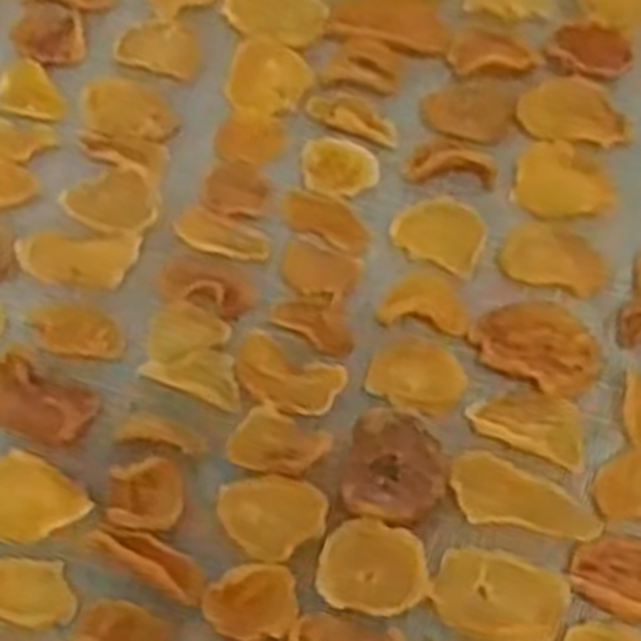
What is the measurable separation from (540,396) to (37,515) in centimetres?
14.4

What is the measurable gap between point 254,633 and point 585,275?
145 millimetres

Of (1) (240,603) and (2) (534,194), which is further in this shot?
(2) (534,194)

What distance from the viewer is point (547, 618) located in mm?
318

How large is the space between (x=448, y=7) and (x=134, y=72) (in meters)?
0.11

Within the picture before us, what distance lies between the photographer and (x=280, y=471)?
0.35 meters

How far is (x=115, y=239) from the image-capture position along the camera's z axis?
1.290 feet

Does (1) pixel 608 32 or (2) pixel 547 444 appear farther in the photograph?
(1) pixel 608 32

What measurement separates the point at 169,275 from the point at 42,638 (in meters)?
0.11

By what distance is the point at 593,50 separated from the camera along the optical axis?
40.8 cm

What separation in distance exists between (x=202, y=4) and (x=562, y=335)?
174mm

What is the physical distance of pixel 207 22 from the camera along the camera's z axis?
435mm

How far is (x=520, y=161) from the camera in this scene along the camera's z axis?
394 mm

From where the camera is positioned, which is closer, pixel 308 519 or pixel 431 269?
pixel 308 519

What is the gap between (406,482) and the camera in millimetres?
339

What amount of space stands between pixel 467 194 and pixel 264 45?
0.09 metres

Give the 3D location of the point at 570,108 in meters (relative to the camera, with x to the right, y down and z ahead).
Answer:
(0.080, -0.067, 0.400)

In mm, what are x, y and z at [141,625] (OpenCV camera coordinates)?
(-47, 81, 330)

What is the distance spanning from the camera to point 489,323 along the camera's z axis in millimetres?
368

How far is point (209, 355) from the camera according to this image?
372mm

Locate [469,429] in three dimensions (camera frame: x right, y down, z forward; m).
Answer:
(0.042, 0.031, 0.351)
